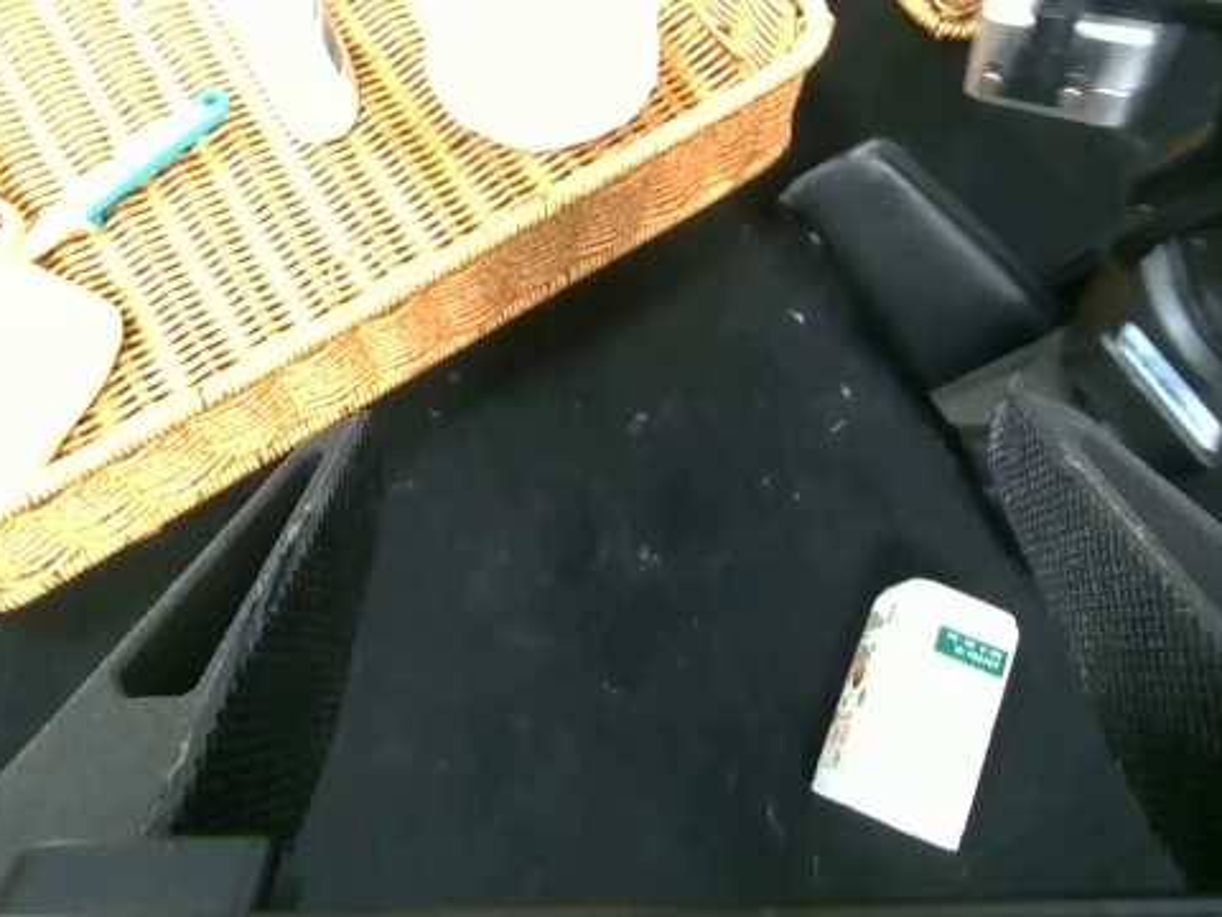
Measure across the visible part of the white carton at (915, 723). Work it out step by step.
True size ≈ 7.9 cm
Endpoints: (883, 822), (959, 592)
Apparent size = √((959 - 883)² + (822 - 592)²) = 242 px
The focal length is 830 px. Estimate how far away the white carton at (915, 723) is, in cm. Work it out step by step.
Distance = focal length × true size / apparent size = 830 × 7.9 / 242 = 27.1 cm
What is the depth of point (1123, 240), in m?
0.23
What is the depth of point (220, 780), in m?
0.07
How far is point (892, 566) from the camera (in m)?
0.32
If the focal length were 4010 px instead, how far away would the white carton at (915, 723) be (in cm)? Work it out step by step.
Distance = focal length × true size / apparent size = 4010 × 7.9 / 242 = 130.9 cm
